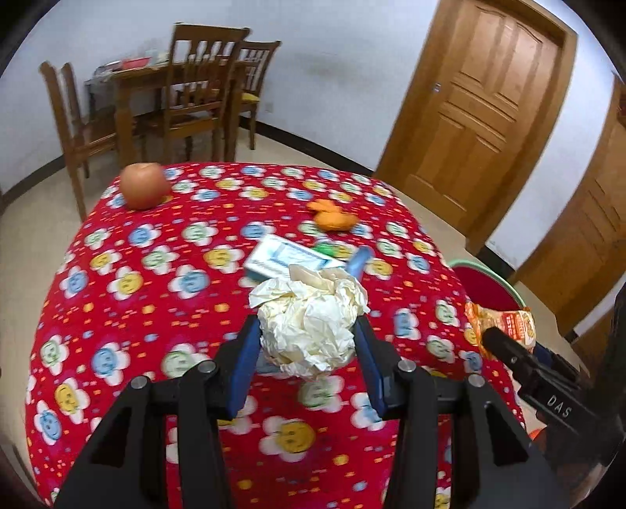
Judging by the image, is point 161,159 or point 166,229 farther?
point 161,159

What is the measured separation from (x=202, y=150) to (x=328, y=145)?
3.302 feet

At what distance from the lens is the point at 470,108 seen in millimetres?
1169

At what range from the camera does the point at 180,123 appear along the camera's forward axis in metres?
0.93

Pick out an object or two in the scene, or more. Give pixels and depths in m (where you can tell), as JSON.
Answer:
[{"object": "table", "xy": [117, 298], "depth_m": 0.179}, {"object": "crumpled paper ball", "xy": [311, 325], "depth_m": 0.100}, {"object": "small box", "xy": [284, 260]}, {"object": "apple", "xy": [143, 186], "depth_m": 0.250}, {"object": "door", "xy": [481, 106], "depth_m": 1.102}]

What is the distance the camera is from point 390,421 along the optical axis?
6.41 inches

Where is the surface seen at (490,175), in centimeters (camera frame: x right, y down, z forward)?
(132.4, -61.4, 131.9)

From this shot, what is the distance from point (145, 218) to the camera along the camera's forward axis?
26.1cm

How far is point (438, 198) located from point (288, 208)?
1746mm

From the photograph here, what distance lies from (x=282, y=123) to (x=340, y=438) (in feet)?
7.27

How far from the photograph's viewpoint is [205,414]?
0.166 ft

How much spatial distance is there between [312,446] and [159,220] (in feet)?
0.99

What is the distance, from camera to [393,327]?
235 millimetres

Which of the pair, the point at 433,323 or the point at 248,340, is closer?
the point at 248,340

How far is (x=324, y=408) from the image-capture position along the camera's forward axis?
163mm

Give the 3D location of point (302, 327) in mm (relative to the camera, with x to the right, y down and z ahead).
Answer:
(-3, 30, 102)

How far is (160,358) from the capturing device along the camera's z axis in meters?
0.16

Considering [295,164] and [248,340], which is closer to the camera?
[248,340]
